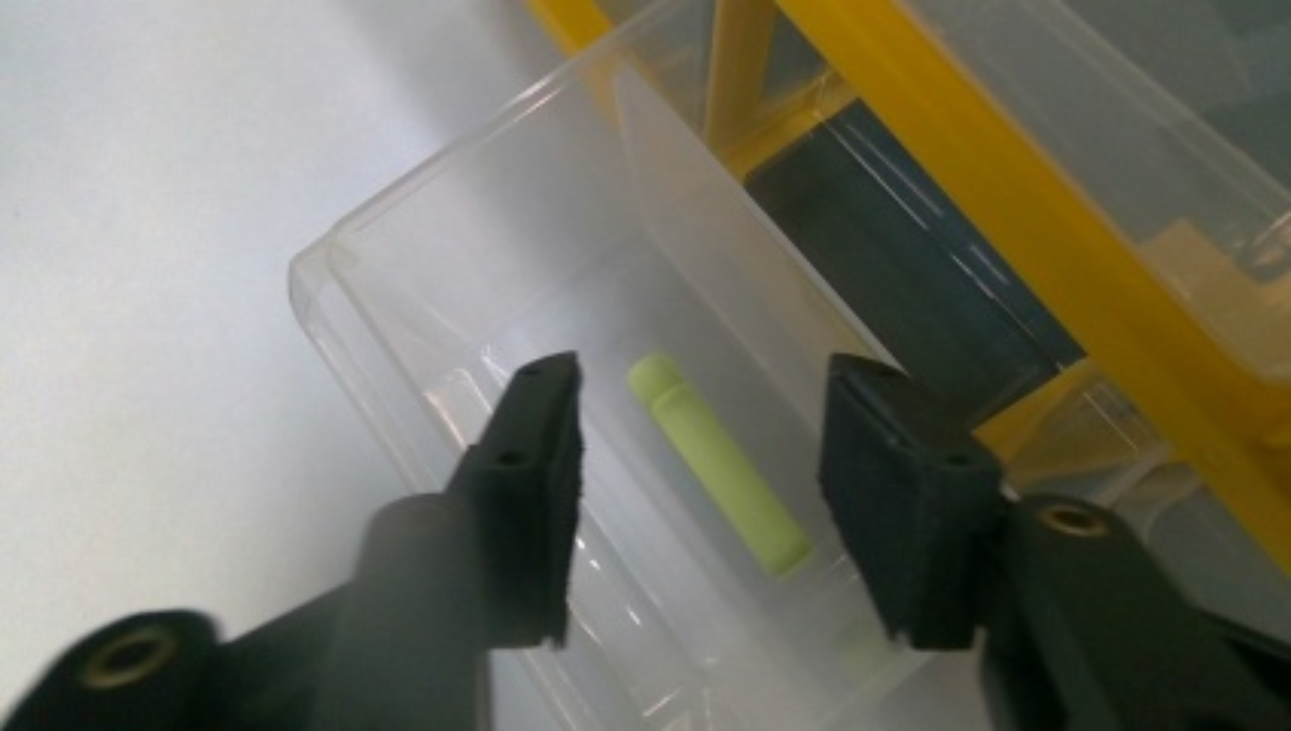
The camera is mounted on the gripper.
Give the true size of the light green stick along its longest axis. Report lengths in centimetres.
7
